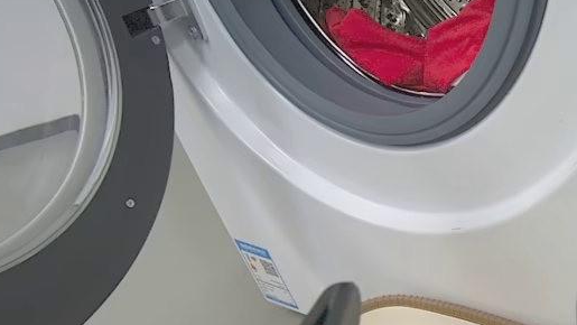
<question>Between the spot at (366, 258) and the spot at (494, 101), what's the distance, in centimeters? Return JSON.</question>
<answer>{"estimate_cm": 24.5}</answer>
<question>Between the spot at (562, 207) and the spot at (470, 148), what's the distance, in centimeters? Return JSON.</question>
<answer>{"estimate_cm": 9.4}</answer>
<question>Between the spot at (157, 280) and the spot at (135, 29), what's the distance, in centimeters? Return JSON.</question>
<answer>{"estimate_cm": 59.2}</answer>
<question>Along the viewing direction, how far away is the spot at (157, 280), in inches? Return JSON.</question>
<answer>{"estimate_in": 41.6}</answer>
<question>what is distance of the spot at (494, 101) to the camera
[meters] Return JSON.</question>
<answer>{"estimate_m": 0.396}</answer>
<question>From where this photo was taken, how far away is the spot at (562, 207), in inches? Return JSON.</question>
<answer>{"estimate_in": 14.3}</answer>
